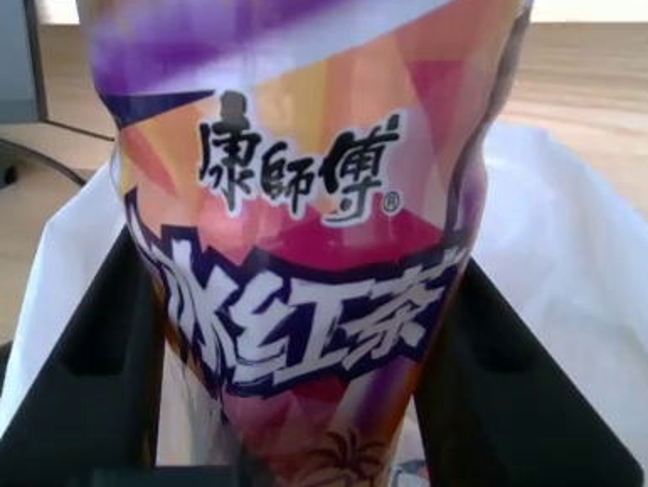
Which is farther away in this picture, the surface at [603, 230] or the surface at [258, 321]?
surface at [603, 230]
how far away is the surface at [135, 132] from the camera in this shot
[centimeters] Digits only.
6.6
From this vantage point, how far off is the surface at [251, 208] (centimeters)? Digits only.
6.6
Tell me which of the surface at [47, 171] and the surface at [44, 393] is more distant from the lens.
surface at [47, 171]
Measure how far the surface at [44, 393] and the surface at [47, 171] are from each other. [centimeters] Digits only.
48.2
